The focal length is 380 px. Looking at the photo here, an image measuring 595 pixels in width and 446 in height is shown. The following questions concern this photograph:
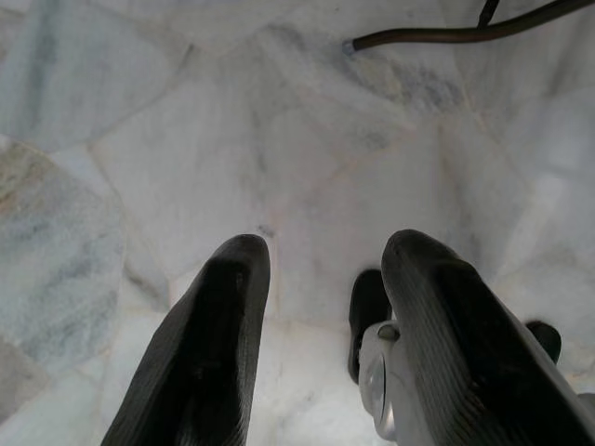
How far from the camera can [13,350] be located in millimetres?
688

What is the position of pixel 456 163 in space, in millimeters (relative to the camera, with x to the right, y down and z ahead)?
(274, -103, 667)

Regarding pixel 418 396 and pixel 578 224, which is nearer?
pixel 418 396

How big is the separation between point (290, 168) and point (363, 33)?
282mm

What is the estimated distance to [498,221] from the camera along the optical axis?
66.0 cm

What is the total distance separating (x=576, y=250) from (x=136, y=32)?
2.935ft

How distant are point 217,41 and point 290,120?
8.17 inches

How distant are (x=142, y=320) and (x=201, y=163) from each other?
301mm

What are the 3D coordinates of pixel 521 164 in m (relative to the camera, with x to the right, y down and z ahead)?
(0.388, -0.101, 0.663)

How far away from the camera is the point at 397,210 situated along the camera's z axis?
0.67 metres

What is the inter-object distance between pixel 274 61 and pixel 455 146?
14.18 inches

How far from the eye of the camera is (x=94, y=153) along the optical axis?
70.5 cm

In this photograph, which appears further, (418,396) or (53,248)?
(53,248)

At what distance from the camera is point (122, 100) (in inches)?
27.93

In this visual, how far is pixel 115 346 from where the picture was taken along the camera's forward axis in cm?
67.7

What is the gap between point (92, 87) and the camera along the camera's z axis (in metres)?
0.71

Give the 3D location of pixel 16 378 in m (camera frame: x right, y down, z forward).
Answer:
(-0.516, 0.284, 0.684)

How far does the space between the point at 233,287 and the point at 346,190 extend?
614 millimetres

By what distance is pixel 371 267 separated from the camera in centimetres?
66.2

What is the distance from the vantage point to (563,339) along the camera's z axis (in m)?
0.64
